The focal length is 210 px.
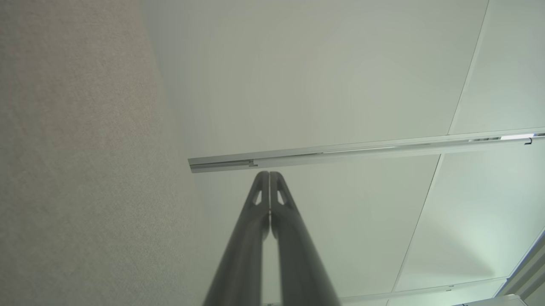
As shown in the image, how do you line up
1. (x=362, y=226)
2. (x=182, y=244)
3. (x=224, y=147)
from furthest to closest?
(x=362, y=226) > (x=224, y=147) > (x=182, y=244)

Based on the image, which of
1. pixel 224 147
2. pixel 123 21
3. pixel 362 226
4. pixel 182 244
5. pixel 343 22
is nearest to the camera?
pixel 123 21

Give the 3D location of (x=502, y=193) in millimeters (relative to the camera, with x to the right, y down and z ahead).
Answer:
(1066, 142, 907)

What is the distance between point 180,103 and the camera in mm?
670

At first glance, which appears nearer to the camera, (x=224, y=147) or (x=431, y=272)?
(x=224, y=147)

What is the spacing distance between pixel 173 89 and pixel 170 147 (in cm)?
36.9

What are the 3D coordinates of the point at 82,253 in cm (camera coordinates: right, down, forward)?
(-16.4, 7.8, 16.9)

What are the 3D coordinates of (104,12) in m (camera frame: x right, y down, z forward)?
(-0.200, -0.180, 0.232)

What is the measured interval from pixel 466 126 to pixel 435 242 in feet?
2.024

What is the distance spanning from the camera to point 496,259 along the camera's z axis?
109.7 centimetres

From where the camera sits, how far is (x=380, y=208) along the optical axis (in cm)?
92.1

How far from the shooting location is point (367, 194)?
883mm

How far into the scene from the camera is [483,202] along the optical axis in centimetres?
92.7

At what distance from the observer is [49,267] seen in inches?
5.58

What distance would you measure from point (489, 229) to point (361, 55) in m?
1.140

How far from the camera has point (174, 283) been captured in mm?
313

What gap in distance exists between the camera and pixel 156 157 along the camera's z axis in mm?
312

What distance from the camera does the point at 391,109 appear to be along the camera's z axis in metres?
0.721

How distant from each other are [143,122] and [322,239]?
91.8cm

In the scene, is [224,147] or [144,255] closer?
[144,255]

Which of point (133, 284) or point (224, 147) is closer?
point (133, 284)

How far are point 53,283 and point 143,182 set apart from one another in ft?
0.466

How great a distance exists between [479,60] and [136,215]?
1030 millimetres
